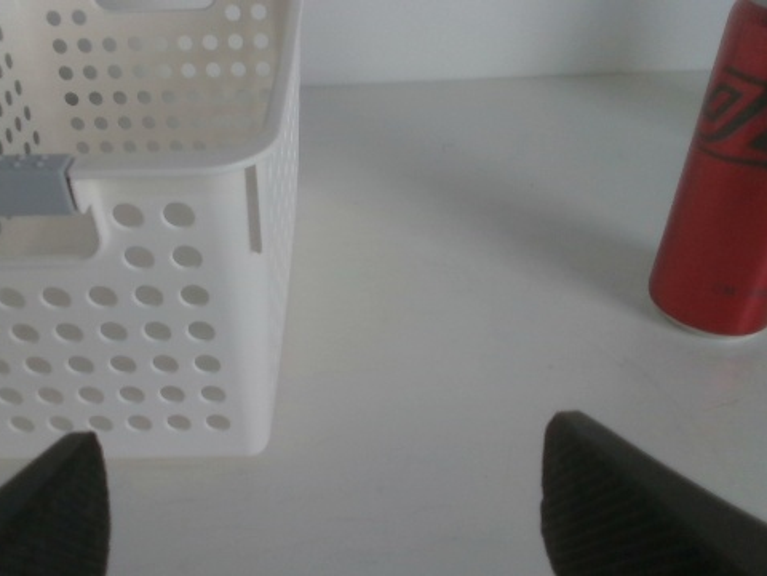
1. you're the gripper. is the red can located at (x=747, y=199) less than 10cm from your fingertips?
nope
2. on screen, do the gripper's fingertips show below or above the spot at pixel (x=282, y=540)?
above
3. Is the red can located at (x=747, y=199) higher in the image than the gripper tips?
yep
